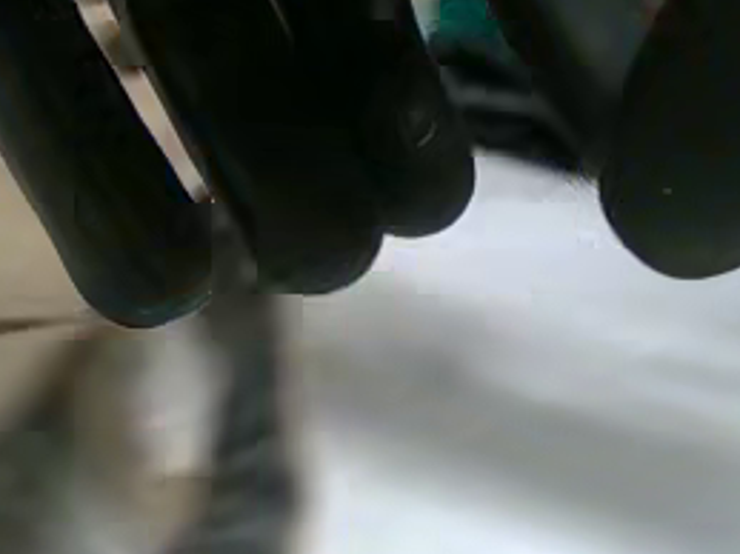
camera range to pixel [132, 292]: 12.1 centimeters
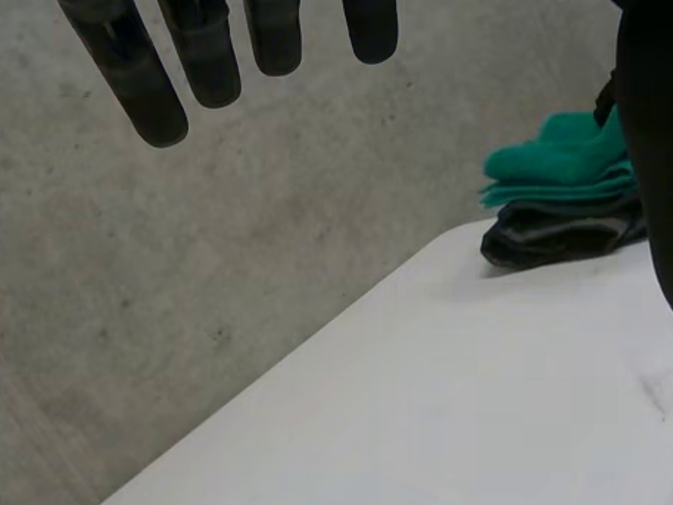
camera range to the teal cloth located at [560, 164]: 57.7 centimeters
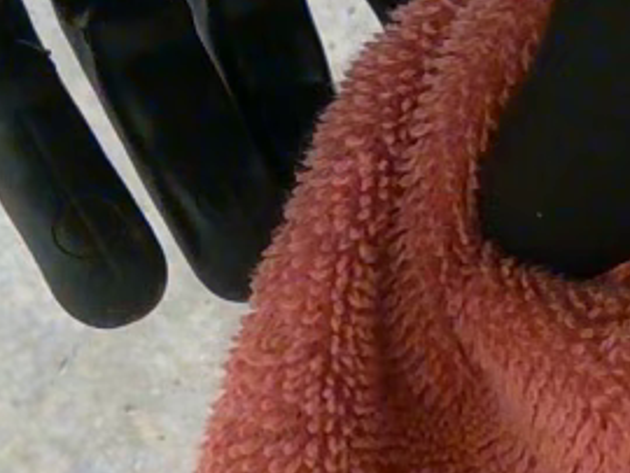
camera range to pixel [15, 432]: 58.6 centimeters
